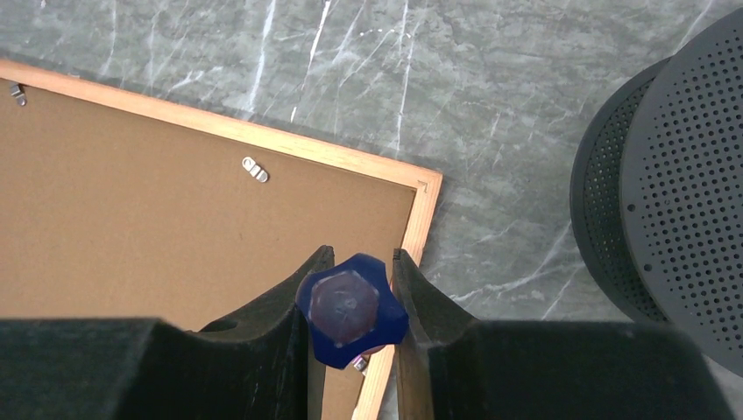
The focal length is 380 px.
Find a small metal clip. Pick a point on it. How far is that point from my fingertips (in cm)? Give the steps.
Where the fingertips would meet: pixel (363, 256), depth ≈ 14.9 cm
Small metal clip: pixel (258, 174), depth ≈ 26.3 cm
Ahead = object depth − fingertip depth = 26.3 − 14.9 = 11.4 cm
Right of the fingertips ≈ -7.7 cm
Down from the fingertips ≈ -4.2 cm
Straight-line distance = √(ahead² + right² + down²) = √(11.4² + (-7.7)² + (-4.2)²) = 14.4 cm
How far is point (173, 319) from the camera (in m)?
0.267
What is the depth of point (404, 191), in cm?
25.3
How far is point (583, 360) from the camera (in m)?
0.032
